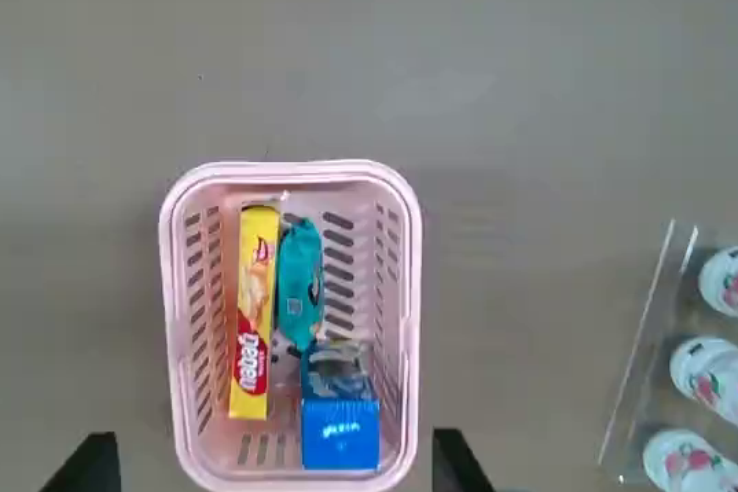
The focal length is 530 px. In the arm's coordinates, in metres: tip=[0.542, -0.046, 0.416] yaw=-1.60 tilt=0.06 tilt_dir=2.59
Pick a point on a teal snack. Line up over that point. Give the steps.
Teal snack: at (300, 254)
Where the gripper would land: (312, 241)
Error right in the picture: about -0.012 m
Error up in the picture: about -0.010 m
Picture right, in the arm's axes = (cos(yaw), sin(yaw)) = (cos(-1.60), sin(-1.60)) = (-0.029, -1.000)
Picture up, in the arm's axes = (-sin(yaw), cos(yaw)) = (1.000, -0.029)
Move = error right * picture right + error up * picture up = -0.012 * (-0.029, -1.000) + (-0.010) * (1.000, -0.029) = (-0.010, 0.012) m
Goal = tip + move = (0.542, -0.046) + (-0.010, 0.012) = (0.532, -0.034) m
Length of the move = sqrt((-0.010)^2 + 0.012^2) = 0.016 m
Lined up before moving (within 0.02 m)? 0.016 < 0.02, so yes
